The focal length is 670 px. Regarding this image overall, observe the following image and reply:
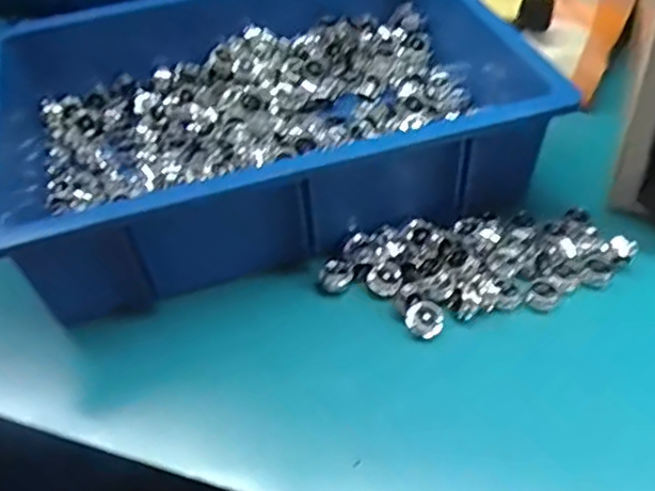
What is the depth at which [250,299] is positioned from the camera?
1.838 feet

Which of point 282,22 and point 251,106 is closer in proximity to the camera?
point 251,106

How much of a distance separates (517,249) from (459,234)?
0.163 ft

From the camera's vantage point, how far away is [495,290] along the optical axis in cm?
49.9

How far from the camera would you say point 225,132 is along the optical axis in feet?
2.181

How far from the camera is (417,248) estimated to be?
52.8 centimetres

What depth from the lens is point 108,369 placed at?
612 millimetres

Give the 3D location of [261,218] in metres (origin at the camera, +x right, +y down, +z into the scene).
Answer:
(-0.051, -0.021, 0.519)

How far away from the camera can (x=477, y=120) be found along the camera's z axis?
0.499 meters

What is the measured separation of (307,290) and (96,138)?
37.4 cm

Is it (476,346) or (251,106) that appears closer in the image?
(476,346)

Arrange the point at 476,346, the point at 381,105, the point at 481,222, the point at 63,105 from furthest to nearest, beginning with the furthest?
the point at 63,105, the point at 381,105, the point at 481,222, the point at 476,346

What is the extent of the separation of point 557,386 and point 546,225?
0.134 metres

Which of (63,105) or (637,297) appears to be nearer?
(637,297)

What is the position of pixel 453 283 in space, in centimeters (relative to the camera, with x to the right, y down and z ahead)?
(9.6, 2.9, 50.7)

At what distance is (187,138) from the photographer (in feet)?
2.247

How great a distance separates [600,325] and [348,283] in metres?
0.190

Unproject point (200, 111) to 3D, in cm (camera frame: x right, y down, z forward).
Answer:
(-13.3, -13.9, 69.6)

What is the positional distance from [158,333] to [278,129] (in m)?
0.215

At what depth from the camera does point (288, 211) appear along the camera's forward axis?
1.684 feet

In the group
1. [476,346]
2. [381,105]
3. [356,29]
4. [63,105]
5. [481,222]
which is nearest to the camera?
[476,346]

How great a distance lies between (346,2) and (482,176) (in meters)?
0.378

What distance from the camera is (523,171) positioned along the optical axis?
560 millimetres
